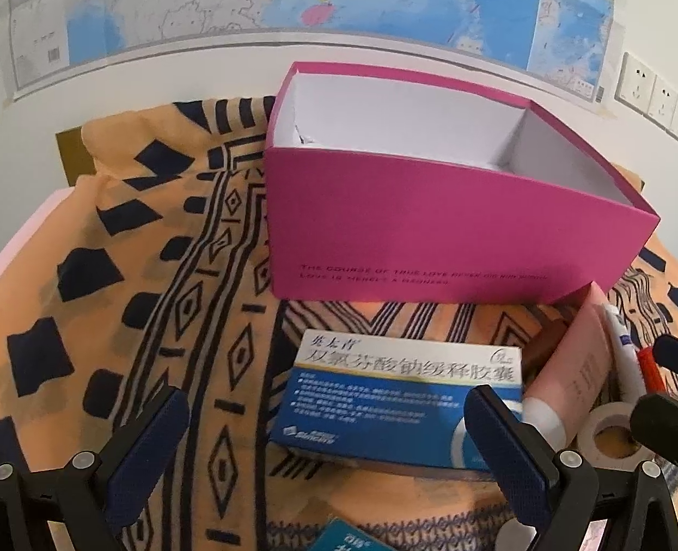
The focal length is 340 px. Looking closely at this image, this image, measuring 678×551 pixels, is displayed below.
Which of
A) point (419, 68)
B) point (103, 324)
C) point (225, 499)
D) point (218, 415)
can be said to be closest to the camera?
point (225, 499)

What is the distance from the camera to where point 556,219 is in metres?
0.172

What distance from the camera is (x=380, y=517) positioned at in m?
0.125

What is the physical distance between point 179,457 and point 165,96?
0.428 m

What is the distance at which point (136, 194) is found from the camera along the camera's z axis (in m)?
0.307

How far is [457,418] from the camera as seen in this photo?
0.124m

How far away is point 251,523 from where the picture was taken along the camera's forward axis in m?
0.117

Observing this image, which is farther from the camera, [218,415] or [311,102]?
[311,102]

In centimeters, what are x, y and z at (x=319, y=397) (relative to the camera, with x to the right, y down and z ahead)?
(-0.8, 5.3, 13.9)

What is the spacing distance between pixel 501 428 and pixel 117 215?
0.347 m

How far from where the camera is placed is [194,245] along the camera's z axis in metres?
0.250

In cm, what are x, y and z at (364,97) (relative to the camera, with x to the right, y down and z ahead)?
(3.0, -20.1, 34.0)

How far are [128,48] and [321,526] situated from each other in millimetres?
528

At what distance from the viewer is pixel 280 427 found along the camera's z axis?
0.433ft

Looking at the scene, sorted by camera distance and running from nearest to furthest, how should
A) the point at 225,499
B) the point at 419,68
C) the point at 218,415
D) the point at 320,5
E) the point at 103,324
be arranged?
the point at 225,499
the point at 218,415
the point at 103,324
the point at 320,5
the point at 419,68

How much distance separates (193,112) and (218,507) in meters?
0.404

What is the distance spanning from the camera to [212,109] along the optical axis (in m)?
0.352

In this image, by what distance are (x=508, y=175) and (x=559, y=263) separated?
0.096m

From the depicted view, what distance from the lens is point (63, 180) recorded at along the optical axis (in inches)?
15.33

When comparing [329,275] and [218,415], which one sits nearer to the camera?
[218,415]

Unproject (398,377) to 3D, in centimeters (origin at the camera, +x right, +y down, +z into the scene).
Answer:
(2.7, 4.5, 14.1)

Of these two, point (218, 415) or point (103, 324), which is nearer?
point (218, 415)

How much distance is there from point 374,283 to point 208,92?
34.2 centimetres
